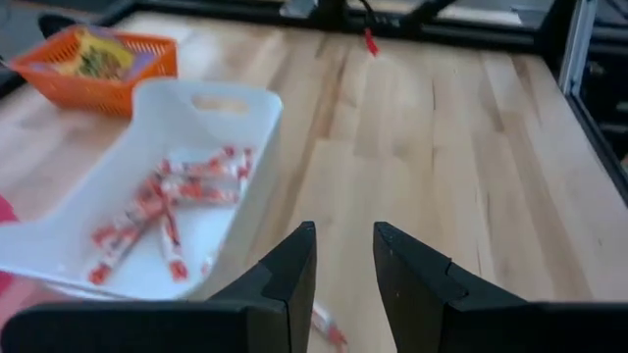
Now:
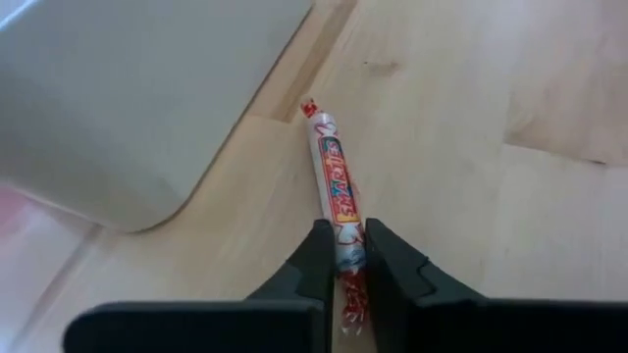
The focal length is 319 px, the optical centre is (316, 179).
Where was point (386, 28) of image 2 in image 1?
[317, 210]
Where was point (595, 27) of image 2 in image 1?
[407, 213]
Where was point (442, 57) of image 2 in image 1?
[346, 228]
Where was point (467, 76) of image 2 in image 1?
[358, 239]
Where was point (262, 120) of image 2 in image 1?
hidden
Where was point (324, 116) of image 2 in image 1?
hidden
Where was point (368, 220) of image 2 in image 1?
on the gripper
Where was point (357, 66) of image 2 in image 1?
hidden
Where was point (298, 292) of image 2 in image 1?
on the gripper
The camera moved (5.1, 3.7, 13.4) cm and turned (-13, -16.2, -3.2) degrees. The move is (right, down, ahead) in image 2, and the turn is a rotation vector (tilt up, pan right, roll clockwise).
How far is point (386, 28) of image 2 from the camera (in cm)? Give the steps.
Same point in image 1: (317, 210)
Lens distortion: small
Without the rotation = (317, 210) rotated by (13, 16.2, 3.2) degrees = (411, 139)
Shift in y = 139 - 28 = 111 px
Pixels from centre = 139 - 179 = -40 px
Depth = (focal length × move down - pixels from centre × move ahead) / shift = (319 × 3.7 - (-40) × 13.4) / 111 = (1180.3 - (-536)) / 111 = 1716.3 / 111 = 15.5 cm
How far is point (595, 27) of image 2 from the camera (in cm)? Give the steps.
Same point in image 1: (407, 213)
Lens distortion: small
Without the rotation = (407, 213) rotated by (13, 16.2, 3.2) degrees = (516, 148)
Shift in y = 148 - 27 = 121 px
Pixels from centre = 148 - 179 = -31 px
Depth = (focal length × move down - pixels from centre × move ahead) / shift = (319 × 3.7 - (-31) × 13.4) / 121 = (1180.3 - (-415.4)) / 121 = 1595.7 / 121 = 13.2 cm
